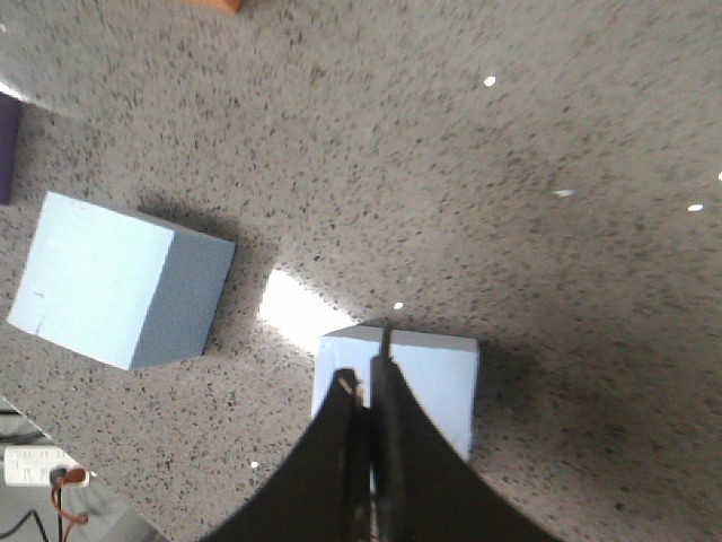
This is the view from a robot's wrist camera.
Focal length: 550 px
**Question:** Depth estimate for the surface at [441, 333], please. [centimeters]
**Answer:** 25.5

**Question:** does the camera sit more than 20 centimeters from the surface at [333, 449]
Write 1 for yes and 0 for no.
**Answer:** 0

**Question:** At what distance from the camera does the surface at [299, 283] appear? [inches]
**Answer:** 10.7

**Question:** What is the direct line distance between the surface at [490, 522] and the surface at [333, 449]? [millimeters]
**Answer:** 26

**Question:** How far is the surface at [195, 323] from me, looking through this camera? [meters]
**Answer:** 0.262

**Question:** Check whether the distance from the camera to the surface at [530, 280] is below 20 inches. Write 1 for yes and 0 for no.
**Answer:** 1

